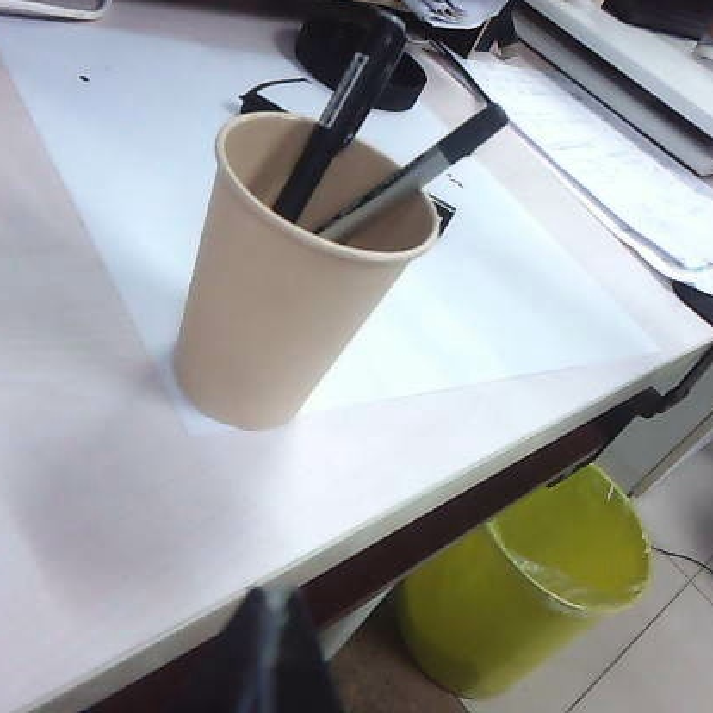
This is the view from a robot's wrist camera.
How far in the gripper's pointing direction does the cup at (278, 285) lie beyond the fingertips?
14.4 centimeters
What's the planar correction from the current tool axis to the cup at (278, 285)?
Left by 1.5 centimeters / down by 3.1 centimeters
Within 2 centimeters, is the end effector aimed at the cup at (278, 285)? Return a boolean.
False
